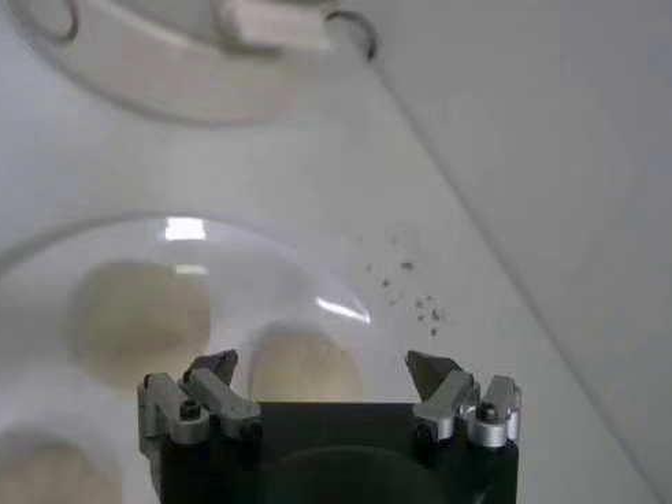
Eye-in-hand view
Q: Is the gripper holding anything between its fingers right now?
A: No, there is nothing held between its fingers.
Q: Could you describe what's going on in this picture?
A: A robot gripper with metal fingers is poised over a pale surface, beside a shiny white plate holding round, cream-coloured pieces that look like buns. Small dark specks are scattered on the surface to the right of the plate. A blurry pale object with a rounded edge sits at the top left.
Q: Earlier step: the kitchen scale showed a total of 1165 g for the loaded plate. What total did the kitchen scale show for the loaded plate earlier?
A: The scale showed 1165 g.
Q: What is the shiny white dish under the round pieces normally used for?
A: Serving or holding food.
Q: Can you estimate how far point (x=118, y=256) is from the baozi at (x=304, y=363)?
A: Approx. 148 mm
